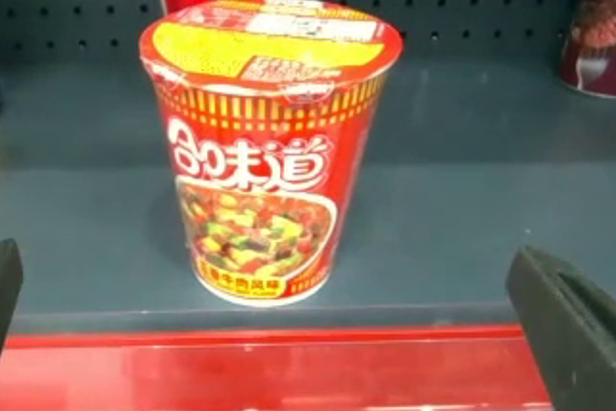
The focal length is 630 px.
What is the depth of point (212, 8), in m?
0.241
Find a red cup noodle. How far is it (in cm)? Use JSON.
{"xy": [267, 158], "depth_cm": 20.4}
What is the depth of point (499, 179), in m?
0.325
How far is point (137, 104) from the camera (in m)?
0.402
